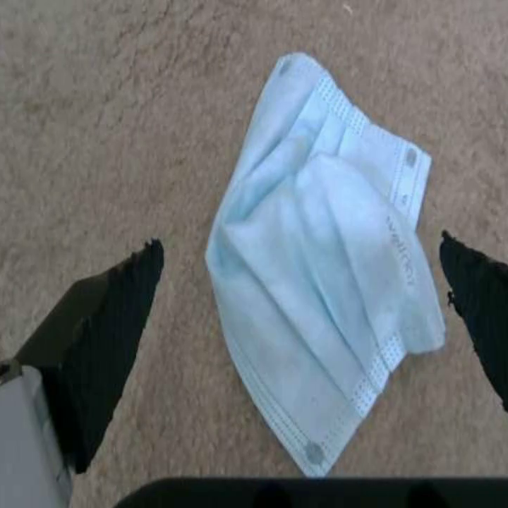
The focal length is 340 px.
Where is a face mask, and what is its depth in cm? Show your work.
Position in the image: (326, 297)
Edge pixels: (210, 273), (424, 255)
Span in pixels = √((424 − 210)² + (273 − 255)²) = 215 px
Actual span ≈ 9.1 cm
Distance from the camera = focal length × actual span ÷ span in pixels = 340 × 9.1 ÷ 215 = 14.4 cm
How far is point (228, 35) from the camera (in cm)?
16.9
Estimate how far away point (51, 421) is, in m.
0.07
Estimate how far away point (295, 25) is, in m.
0.17
